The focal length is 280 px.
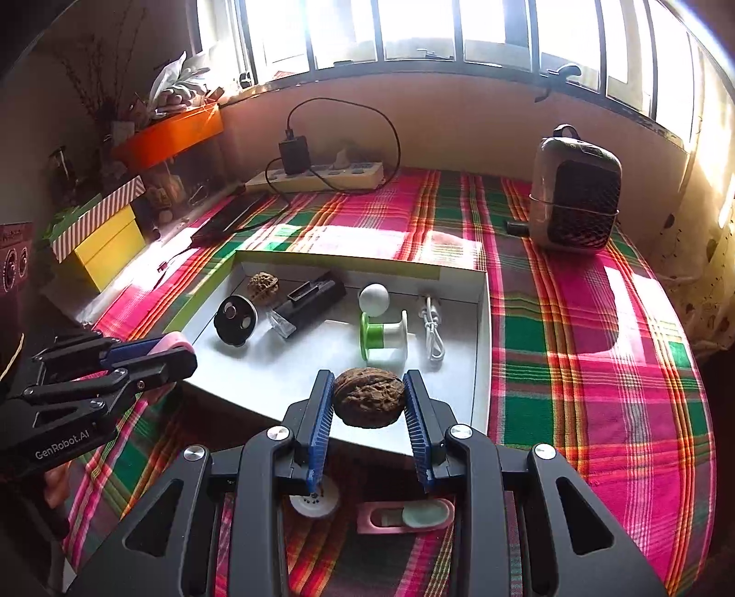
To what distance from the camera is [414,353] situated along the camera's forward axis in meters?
0.201

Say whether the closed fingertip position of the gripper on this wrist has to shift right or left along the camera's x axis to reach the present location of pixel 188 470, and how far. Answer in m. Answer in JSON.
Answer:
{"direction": "left", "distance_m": 0.049}

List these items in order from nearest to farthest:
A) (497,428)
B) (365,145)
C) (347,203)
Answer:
(497,428) → (347,203) → (365,145)

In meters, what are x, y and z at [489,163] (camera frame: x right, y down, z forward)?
(0.233, -0.272, 0.442)

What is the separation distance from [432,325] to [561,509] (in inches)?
6.34

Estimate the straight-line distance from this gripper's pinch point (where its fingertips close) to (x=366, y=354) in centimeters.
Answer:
6.2

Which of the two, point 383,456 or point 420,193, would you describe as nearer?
point 383,456

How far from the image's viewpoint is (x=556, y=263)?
0.262 m

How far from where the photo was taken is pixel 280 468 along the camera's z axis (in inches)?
2.67

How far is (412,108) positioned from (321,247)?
13.29 inches

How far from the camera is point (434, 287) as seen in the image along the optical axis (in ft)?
0.751

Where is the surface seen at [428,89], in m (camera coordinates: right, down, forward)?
(0.111, -0.384, 0.378)

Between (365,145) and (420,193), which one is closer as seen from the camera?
(420,193)

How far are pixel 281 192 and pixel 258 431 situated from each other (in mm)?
422

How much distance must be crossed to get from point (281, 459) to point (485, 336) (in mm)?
148

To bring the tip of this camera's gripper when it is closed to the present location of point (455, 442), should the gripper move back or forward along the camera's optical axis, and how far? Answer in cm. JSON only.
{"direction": "back", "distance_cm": 5.5}

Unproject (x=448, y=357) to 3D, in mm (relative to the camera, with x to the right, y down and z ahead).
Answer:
(59, 35, 195)

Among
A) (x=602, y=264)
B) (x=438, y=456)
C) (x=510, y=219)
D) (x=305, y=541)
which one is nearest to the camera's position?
(x=438, y=456)

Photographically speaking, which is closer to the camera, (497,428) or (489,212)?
(497,428)

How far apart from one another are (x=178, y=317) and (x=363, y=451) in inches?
7.43

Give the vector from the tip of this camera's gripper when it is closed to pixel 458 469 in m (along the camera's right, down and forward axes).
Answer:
(0.025, 0.009, -0.062)

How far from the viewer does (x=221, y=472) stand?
0.207 ft

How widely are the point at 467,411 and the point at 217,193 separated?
0.651 m

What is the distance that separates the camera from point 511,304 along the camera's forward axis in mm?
226

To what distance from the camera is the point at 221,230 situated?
36.1 centimetres

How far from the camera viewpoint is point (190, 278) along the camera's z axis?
310 mm

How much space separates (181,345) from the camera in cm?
13.7
